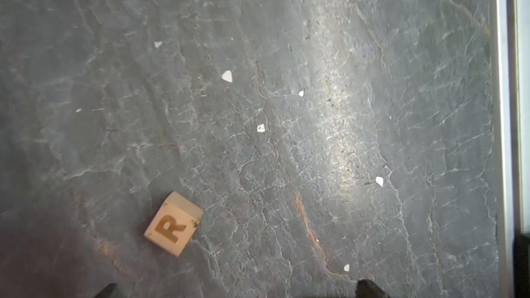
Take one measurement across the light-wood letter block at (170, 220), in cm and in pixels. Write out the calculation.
Physical size ≈ 3.0 cm
Endpoints: (157, 212), (192, 234)
Apparent size = √((192 − 157)² + (234 − 212)²) = 41 px
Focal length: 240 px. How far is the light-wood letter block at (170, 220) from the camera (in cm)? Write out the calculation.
Depth = focal length × physical size ÷ apparent size = 240 × 3.0 ÷ 41 = 17.6 cm
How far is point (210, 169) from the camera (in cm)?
20.4
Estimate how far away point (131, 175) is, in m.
0.200
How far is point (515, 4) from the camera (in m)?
0.211
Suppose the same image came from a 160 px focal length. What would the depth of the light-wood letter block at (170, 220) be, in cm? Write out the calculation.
Depth = focal length × physical size ÷ apparent size = 160 × 3.0 ÷ 41 = 11.7 cm
